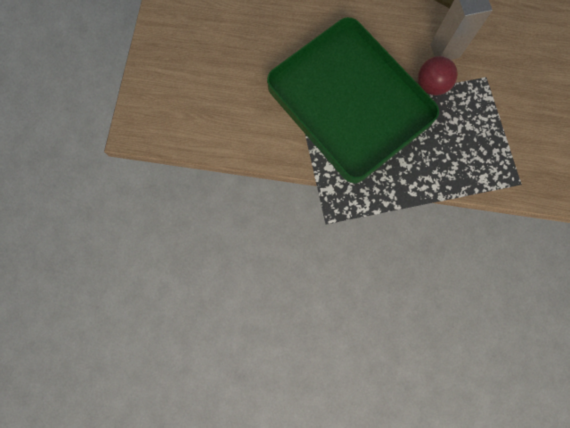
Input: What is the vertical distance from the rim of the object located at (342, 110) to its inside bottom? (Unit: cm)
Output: About 2.7 cm
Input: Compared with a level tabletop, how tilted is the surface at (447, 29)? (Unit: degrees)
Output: About 90°
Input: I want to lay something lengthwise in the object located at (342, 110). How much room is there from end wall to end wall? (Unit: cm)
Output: About 26.6 cm
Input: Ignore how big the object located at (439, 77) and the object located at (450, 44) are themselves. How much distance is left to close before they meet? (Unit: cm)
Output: About 1.5 cm
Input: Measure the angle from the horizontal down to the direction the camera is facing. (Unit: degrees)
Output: About 78°
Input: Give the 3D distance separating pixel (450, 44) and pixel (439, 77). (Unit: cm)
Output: About 7.3 cm
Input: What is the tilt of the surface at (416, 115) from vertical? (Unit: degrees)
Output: About 90°
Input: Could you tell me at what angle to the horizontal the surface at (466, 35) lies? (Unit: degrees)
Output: About 90°
